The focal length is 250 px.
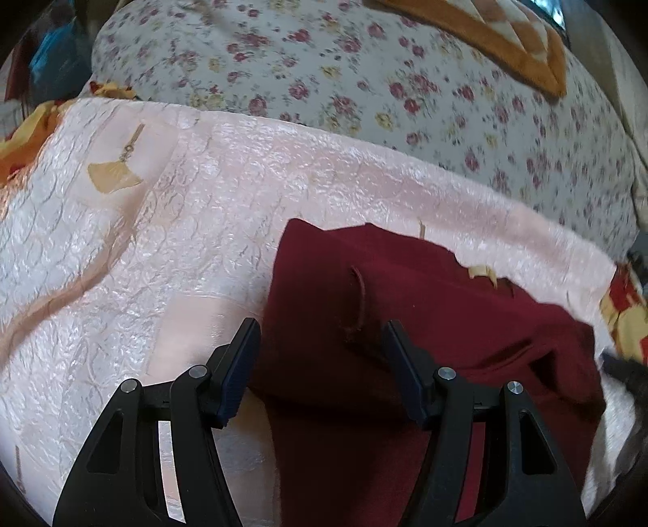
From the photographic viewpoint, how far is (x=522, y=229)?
287 mm

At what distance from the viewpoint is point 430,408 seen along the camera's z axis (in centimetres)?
6.5

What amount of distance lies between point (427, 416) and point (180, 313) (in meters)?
0.158

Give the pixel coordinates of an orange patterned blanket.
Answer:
[486, 32]

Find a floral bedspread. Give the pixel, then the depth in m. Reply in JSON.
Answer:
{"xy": [364, 81], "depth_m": 0.265}

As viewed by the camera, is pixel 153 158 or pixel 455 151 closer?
pixel 153 158

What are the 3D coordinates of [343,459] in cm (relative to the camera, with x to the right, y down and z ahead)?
(1.2, 10.4, 10.4)

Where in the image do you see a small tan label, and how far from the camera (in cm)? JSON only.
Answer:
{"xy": [479, 270], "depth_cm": 26.4}

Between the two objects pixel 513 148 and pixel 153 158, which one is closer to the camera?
pixel 153 158

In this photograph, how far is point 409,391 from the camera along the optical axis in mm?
79

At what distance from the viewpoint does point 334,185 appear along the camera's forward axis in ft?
0.910

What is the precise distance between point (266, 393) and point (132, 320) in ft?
0.373

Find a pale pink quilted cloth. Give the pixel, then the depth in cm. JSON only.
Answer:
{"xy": [161, 226], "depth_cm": 20.8}

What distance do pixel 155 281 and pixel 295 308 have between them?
0.122m

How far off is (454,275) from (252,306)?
204 millimetres

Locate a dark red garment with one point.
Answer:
[405,324]

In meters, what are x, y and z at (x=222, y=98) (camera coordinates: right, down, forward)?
(-0.134, -0.228, 0.263)

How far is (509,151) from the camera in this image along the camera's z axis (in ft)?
0.914

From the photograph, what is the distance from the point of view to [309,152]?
26.4cm

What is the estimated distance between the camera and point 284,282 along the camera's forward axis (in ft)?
0.536

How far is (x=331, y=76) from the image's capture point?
0.873 ft

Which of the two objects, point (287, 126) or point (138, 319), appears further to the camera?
point (287, 126)
